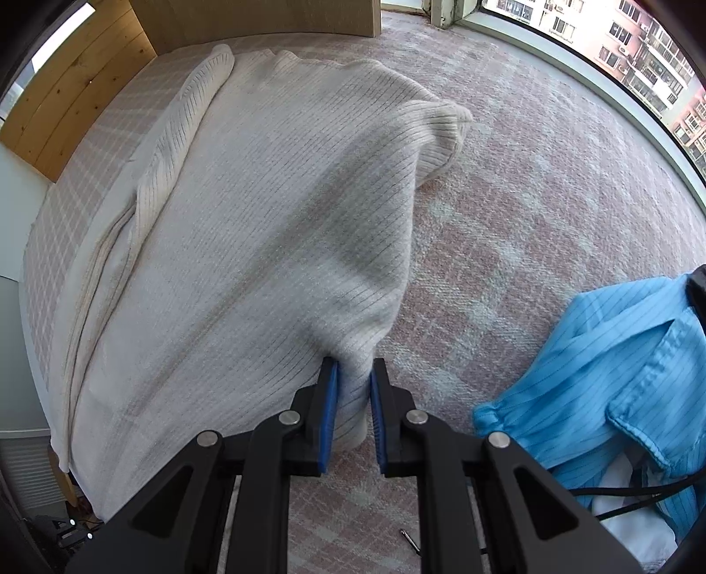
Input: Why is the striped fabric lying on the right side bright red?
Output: The striped fabric on the right isn't red; it is blue.
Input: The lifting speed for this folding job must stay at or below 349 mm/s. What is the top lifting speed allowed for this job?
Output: The top lifting speed allowed is 349 mm/s.
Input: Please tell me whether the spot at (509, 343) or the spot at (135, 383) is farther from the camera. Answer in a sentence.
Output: The spot at (135, 383) is further.
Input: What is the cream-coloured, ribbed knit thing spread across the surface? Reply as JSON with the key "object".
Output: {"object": "sweater"}
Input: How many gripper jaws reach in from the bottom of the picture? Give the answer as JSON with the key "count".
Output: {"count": 2}
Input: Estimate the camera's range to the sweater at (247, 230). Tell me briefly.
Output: Roughly 130 mm from the viewpoint.
